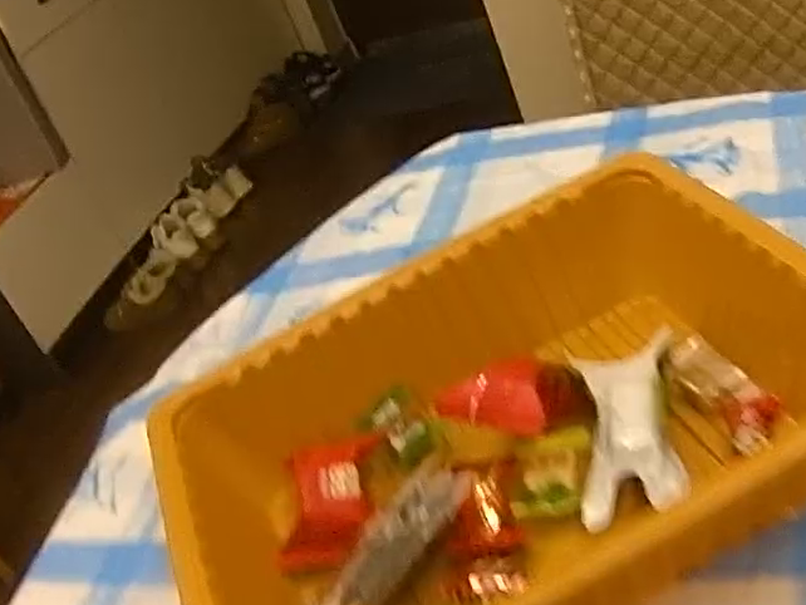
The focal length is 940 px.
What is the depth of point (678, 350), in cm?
41.2
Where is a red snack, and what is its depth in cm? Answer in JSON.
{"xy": [333, 506], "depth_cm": 39.3}
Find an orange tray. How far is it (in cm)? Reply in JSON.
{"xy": [633, 245], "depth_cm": 45.1}
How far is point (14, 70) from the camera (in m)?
1.895
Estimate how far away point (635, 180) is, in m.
0.437
